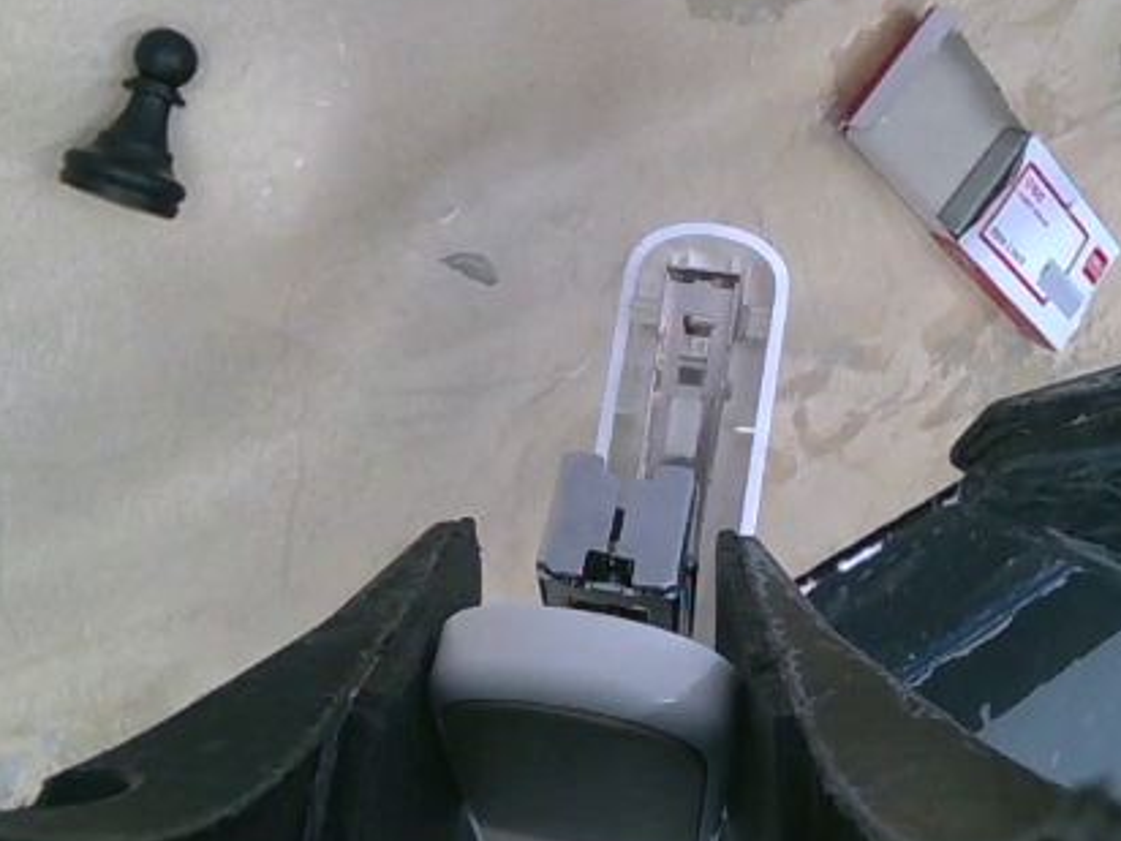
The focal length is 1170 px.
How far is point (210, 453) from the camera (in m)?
0.248
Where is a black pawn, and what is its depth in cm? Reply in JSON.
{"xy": [118, 170], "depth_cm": 20.1}
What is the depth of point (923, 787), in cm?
7.2
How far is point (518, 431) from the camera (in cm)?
28.8
